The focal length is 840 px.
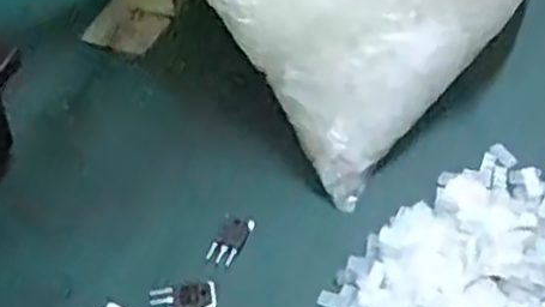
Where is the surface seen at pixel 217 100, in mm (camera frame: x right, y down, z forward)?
(-32, -31, 486)

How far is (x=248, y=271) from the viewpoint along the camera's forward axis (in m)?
0.424

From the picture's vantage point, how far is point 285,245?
43.9 centimetres

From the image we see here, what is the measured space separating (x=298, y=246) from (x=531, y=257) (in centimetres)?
11.7

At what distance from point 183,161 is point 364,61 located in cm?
11.6

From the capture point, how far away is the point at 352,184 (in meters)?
0.452

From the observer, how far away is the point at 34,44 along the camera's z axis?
0.538 m

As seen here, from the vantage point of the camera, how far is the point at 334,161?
0.447 metres

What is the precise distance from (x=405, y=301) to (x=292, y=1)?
0.167 meters

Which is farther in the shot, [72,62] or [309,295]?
[72,62]

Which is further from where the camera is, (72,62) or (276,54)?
(72,62)

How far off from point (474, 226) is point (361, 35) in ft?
0.375

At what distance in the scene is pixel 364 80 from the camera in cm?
43.8

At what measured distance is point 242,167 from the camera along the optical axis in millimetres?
457

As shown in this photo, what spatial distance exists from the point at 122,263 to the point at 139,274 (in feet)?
0.040

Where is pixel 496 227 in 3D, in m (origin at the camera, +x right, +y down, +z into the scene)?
(0.113, 0.037, 0.421)

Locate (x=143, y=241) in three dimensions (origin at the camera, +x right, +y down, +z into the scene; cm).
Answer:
(-6.7, 4.5, 43.7)

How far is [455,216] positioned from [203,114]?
15.6cm

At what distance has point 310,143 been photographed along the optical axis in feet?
1.481

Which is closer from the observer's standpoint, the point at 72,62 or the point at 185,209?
the point at 185,209

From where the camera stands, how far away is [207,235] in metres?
0.435
